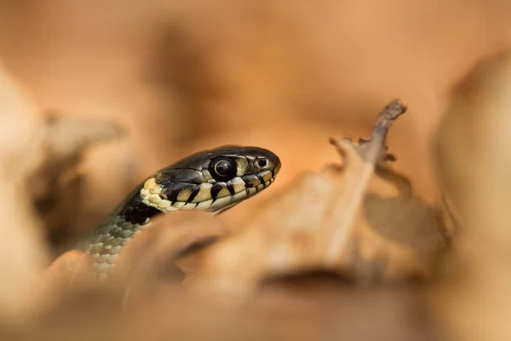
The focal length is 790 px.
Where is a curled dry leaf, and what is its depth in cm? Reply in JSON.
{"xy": [335, 225], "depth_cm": 11.9}
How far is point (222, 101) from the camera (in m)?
0.15
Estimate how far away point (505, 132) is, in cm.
9.8
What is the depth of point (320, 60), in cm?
14.8
